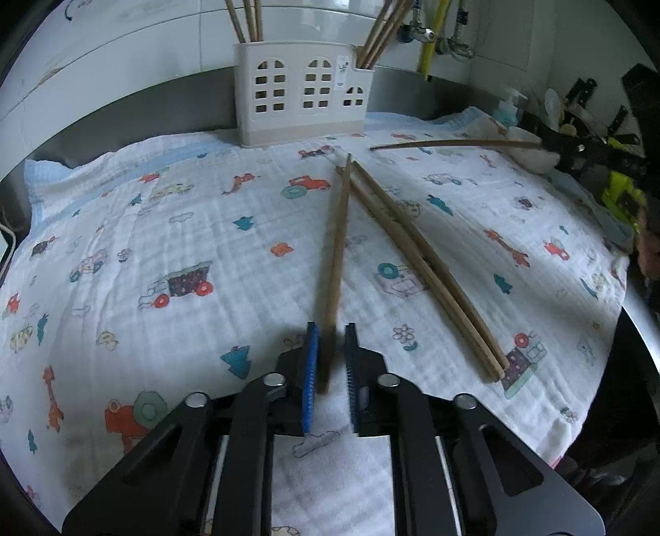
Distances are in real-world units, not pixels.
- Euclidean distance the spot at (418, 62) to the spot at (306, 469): 658 mm.
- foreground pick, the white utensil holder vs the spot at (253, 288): The spot at (253, 288).
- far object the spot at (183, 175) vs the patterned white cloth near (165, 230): The spot at (183, 175).
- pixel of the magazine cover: Not in this picture.
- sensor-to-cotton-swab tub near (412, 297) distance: Not visible.
